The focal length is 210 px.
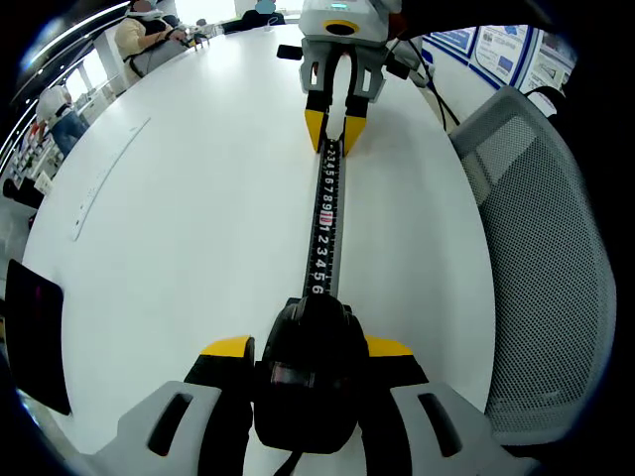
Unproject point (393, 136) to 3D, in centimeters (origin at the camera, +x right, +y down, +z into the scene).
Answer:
(11.0, -14.6, 24.9)

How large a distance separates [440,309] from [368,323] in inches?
2.91

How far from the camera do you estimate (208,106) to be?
0.289m

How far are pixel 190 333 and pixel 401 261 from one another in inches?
7.69

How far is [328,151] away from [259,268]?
146 millimetres

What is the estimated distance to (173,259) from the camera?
17.1cm

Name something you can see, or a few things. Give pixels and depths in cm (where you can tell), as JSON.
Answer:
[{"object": "black tape measure case", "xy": [307, 392]}, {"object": "blade", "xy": [325, 212], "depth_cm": 19.1}]

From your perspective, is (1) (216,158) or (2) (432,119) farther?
(2) (432,119)

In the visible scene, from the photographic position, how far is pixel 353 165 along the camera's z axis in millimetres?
222

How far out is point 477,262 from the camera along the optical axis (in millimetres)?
181

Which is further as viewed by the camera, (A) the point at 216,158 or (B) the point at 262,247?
(A) the point at 216,158

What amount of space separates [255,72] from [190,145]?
277 millimetres

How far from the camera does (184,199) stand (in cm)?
20.0

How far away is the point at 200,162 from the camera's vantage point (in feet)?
0.735

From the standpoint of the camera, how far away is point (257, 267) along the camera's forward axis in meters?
0.173

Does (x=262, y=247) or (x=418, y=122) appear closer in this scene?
(x=262, y=247)

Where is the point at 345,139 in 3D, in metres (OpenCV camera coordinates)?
(0.035, -0.110, 0.204)

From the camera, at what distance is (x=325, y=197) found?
19.8 cm
